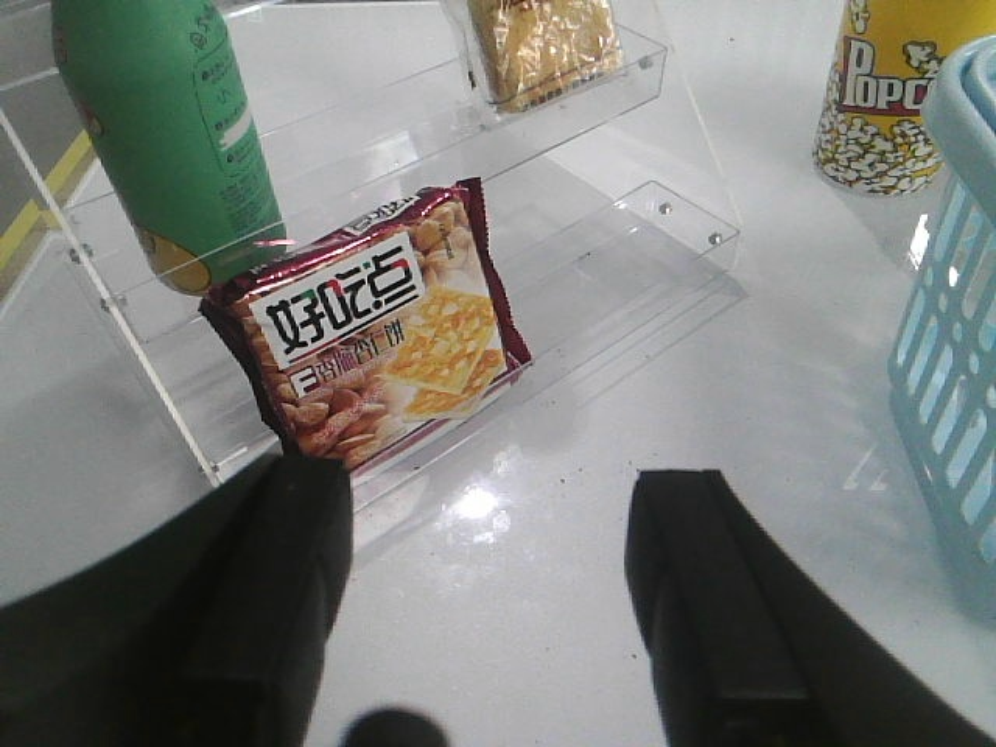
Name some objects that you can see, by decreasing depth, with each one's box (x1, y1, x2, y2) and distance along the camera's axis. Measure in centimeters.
clear acrylic display rack: [0, 0, 738, 506], 55.5 cm
yellow popcorn can: [814, 0, 996, 195], 53.4 cm
clear snack package: [444, 0, 622, 114], 43.1 cm
light blue plastic basket: [889, 36, 996, 621], 36.4 cm
red snack bag: [201, 179, 531, 470], 35.3 cm
green chip can: [51, 0, 285, 294], 28.8 cm

